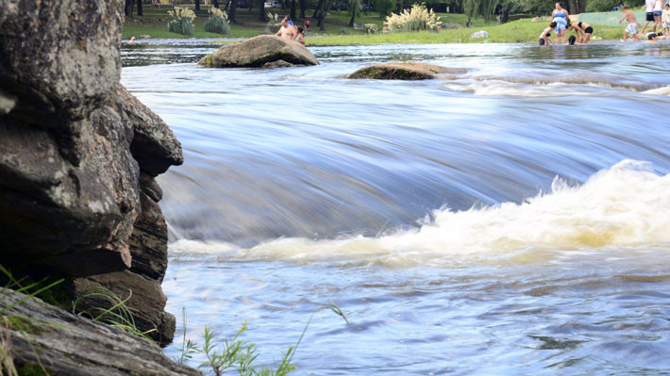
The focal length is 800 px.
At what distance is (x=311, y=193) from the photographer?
633 cm

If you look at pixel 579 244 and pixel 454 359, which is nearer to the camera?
pixel 454 359

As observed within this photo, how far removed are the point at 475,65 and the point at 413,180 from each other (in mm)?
14284

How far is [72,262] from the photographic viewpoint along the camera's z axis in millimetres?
2934

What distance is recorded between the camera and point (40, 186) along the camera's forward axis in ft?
7.57

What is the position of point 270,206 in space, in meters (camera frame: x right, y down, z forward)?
(-0.48, 0.14, 5.98)

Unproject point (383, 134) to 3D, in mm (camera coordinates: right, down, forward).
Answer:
(522, -578, 8648)

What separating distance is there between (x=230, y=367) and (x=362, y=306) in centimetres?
110

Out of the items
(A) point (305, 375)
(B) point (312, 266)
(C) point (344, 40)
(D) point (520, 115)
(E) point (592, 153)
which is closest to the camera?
(A) point (305, 375)

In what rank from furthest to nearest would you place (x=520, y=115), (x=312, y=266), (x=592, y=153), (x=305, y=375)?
(x=520, y=115), (x=592, y=153), (x=312, y=266), (x=305, y=375)

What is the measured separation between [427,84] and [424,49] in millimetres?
19304

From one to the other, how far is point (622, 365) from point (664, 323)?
2.18 ft

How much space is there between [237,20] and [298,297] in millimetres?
68785

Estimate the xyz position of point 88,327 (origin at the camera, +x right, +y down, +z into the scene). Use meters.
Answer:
(-0.75, 0.42, 2.44)

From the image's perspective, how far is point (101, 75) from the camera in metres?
2.41

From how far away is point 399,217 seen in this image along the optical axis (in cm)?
610

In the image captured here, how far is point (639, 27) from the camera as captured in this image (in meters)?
39.3

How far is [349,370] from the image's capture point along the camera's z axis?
3184 mm

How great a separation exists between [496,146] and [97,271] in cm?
594

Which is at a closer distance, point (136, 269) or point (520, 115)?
point (136, 269)

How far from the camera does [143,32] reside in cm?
5425

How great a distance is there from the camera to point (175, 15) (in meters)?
65.0

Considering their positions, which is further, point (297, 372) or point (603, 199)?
point (603, 199)
